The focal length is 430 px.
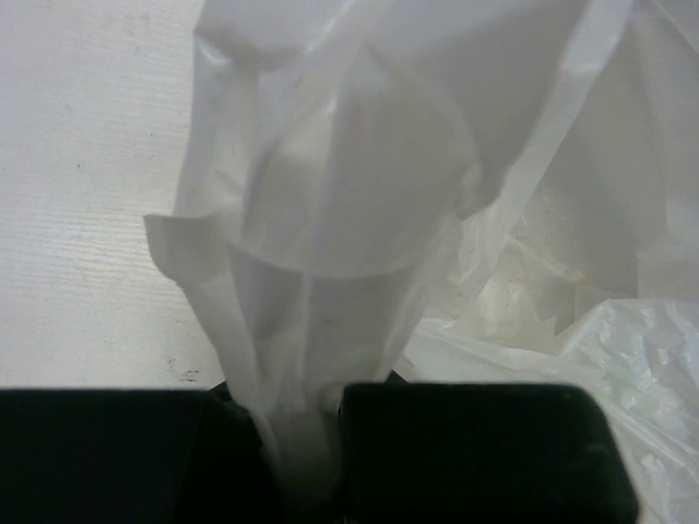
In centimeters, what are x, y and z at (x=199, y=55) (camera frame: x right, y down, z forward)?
(-8.5, -12.4, 24.6)

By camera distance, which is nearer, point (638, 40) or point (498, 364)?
point (498, 364)

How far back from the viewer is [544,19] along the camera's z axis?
30.3 cm

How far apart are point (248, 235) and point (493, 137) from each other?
178 millimetres

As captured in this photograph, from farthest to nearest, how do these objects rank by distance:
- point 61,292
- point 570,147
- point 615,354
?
point 570,147 > point 615,354 > point 61,292

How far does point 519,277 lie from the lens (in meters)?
0.262

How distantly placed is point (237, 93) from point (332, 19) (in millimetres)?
83

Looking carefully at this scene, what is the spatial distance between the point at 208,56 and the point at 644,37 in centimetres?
31.2

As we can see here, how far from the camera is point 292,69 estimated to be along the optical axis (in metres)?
0.259

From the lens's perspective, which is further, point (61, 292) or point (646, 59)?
point (646, 59)

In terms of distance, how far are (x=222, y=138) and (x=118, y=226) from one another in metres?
0.075

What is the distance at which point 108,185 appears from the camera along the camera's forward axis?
8.60 inches

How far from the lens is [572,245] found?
27.1 centimetres

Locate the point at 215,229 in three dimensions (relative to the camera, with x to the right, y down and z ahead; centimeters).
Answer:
(-7.1, -2.1, 23.4)

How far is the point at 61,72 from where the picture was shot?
0.718ft

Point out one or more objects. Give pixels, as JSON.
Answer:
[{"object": "bag", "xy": [317, 250]}]

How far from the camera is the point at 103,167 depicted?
219 millimetres

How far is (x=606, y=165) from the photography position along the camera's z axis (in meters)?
0.286
